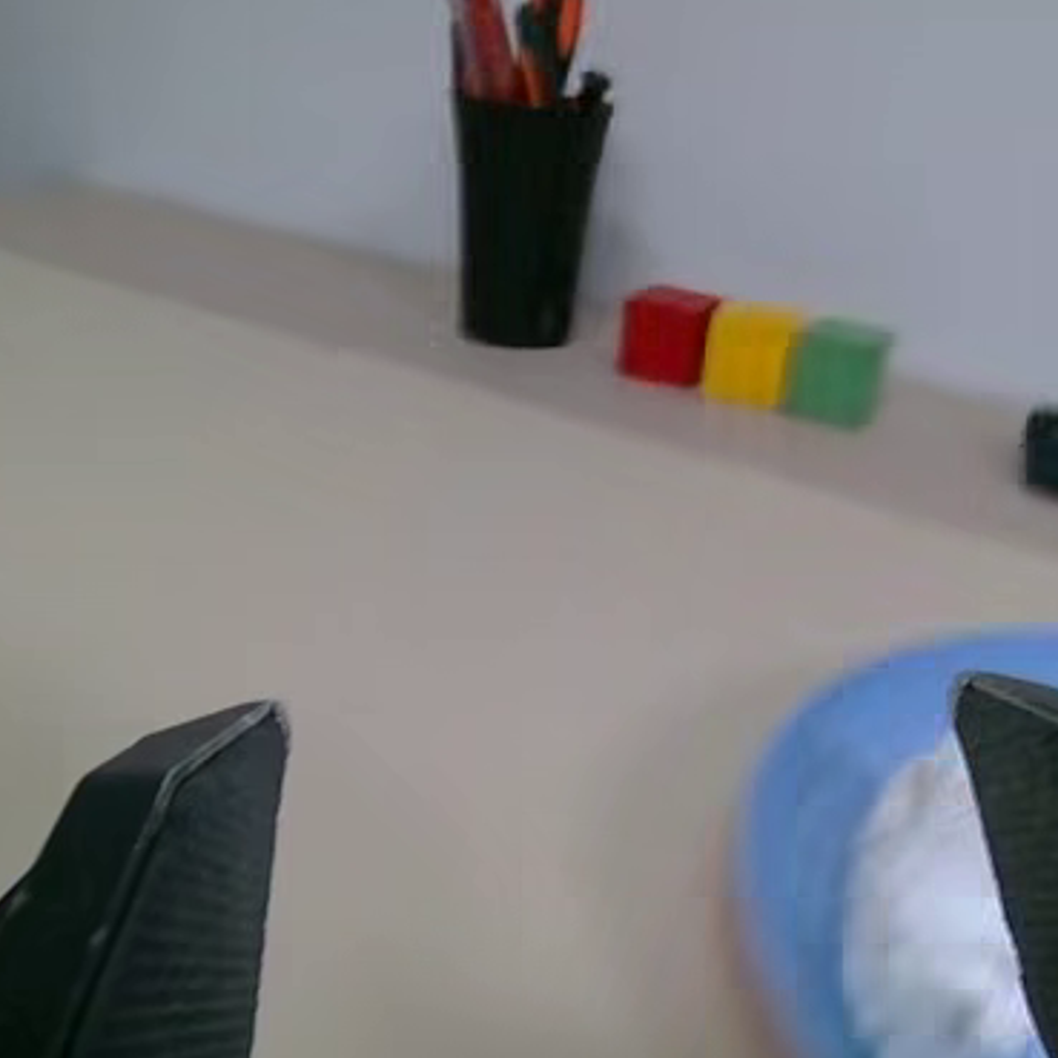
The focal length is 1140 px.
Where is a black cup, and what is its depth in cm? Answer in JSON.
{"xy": [506, 259], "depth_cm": 58.7}
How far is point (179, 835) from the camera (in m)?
0.073
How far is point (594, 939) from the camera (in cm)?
22.5
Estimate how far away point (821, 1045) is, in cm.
17.1
